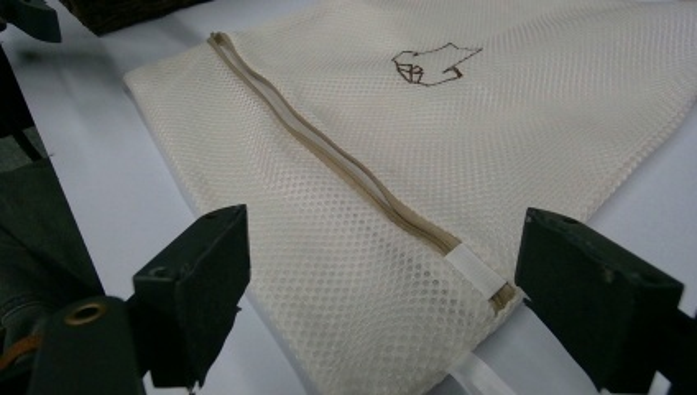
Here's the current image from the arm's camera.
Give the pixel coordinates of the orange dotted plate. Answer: I can't tell, because I don't see any orange dotted plate.
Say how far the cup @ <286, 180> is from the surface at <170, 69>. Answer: I can't spot any cup.
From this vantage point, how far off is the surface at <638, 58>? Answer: 0.262 m or so.
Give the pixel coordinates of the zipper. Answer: <329, 155>
